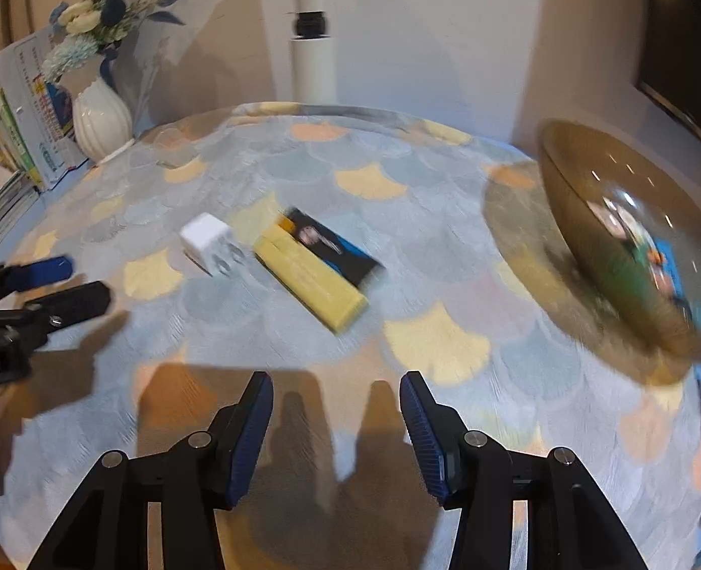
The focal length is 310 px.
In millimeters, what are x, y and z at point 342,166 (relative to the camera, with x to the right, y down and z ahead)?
(-6, -98, 246)

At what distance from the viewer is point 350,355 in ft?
0.49

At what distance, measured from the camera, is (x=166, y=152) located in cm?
30.2

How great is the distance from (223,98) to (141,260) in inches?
13.16

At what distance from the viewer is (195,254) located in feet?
0.57

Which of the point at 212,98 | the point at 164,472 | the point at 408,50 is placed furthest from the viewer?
the point at 212,98

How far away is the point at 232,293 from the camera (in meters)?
0.17

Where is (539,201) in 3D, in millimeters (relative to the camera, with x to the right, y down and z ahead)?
(173, -77, 239)

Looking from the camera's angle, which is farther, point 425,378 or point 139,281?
point 139,281

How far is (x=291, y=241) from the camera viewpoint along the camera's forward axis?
183mm

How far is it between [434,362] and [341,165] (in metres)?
0.18

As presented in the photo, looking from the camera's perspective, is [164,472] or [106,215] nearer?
[164,472]

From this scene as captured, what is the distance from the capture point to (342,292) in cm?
15.9

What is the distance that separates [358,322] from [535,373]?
0.10 metres

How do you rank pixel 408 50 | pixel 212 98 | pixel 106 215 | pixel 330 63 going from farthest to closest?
pixel 212 98, pixel 408 50, pixel 330 63, pixel 106 215

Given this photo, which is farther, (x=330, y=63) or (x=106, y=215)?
(x=330, y=63)

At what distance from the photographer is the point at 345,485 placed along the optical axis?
0.364 ft

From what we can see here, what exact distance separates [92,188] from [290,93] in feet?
0.95

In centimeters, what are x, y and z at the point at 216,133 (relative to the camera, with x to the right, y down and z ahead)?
(-15.3, -17.8, 30.6)

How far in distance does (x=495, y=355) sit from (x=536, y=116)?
0.34m

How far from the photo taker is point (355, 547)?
0.09m

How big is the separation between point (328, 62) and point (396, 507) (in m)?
0.36

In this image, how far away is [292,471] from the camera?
114 mm
